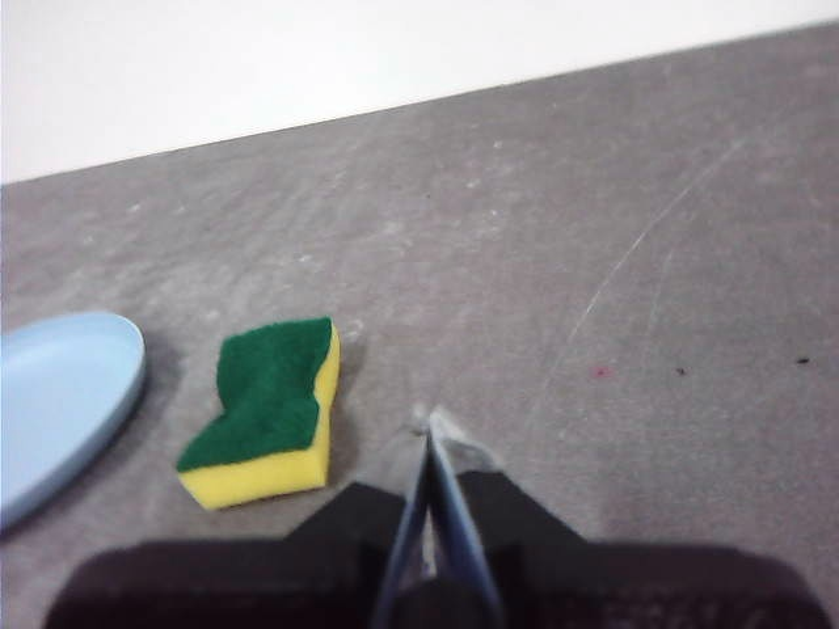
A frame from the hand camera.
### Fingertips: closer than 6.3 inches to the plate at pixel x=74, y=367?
no

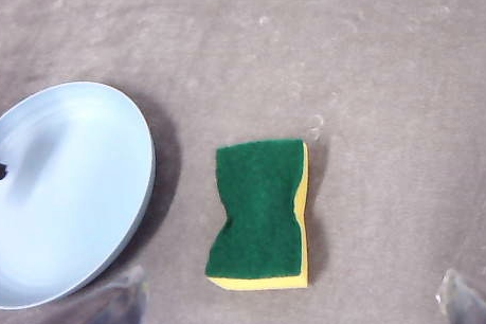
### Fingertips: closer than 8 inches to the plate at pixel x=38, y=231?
no

